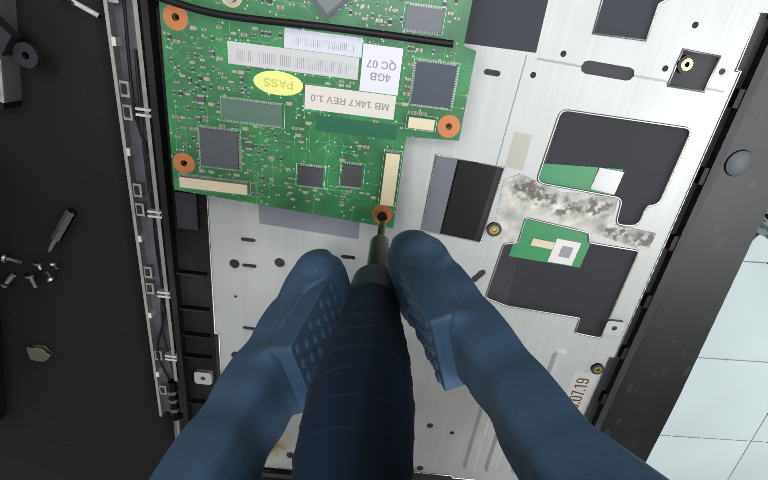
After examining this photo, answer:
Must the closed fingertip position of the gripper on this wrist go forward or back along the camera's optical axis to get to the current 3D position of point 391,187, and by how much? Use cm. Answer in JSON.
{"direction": "forward", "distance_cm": 4.4}

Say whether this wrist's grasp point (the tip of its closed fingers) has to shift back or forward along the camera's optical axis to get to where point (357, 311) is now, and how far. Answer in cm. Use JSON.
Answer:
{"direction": "back", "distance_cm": 2.9}

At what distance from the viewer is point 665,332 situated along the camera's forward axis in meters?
0.229

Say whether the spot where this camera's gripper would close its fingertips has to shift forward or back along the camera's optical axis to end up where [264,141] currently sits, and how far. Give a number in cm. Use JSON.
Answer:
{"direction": "forward", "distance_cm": 3.9}

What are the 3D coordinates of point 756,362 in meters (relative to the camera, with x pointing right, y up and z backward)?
(1.004, -0.330, -1.173)

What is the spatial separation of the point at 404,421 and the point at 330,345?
25mm

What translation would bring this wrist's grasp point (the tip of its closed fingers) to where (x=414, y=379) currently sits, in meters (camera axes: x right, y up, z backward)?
(0.020, -0.062, -0.096)

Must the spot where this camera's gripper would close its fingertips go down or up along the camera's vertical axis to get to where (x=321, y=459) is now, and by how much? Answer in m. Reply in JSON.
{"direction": "down", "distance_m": 0.023}

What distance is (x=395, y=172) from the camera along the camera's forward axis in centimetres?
17.7

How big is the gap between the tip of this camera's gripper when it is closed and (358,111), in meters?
0.071

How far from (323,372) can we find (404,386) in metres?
0.017

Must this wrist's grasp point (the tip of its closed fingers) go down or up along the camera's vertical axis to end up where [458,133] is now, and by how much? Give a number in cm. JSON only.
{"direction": "up", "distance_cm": 5.5}

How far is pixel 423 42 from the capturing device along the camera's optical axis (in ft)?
0.512

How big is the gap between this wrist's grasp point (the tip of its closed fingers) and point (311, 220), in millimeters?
68

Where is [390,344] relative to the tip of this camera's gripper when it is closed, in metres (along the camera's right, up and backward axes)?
(0.005, -0.010, 0.040)

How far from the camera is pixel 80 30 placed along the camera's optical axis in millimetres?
173

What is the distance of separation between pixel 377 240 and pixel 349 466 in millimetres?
95

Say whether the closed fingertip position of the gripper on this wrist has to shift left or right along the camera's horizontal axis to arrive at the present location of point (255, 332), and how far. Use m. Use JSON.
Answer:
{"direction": "left", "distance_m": 0.029}

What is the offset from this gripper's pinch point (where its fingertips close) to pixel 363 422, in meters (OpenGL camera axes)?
(0.000, -0.019, 0.061)

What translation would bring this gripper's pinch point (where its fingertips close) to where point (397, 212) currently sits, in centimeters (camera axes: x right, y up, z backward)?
(0.9, 2.5, -5.6)
